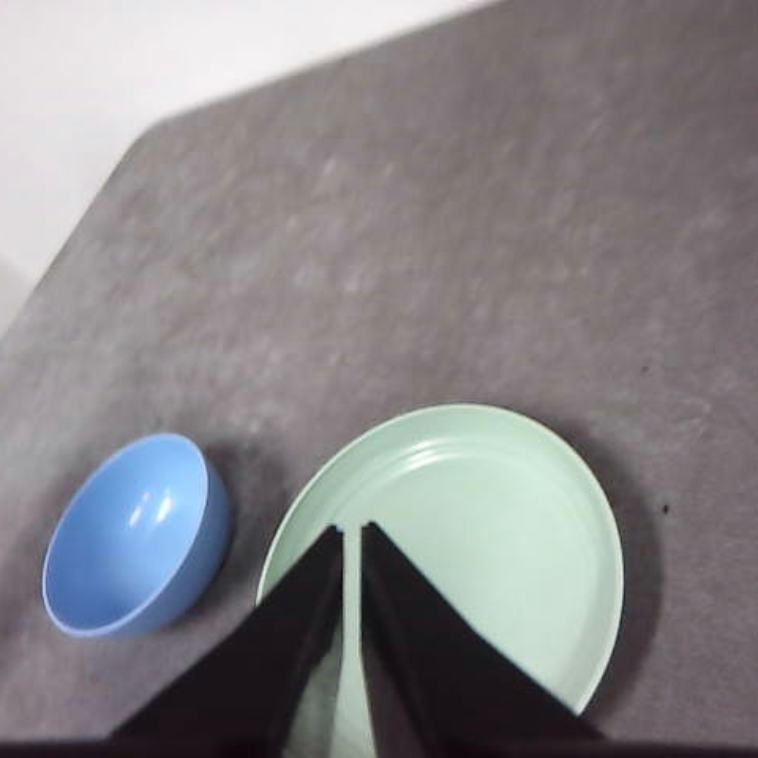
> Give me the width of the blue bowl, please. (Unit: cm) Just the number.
13.0
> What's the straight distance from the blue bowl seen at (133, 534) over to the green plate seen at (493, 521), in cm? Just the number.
26.5
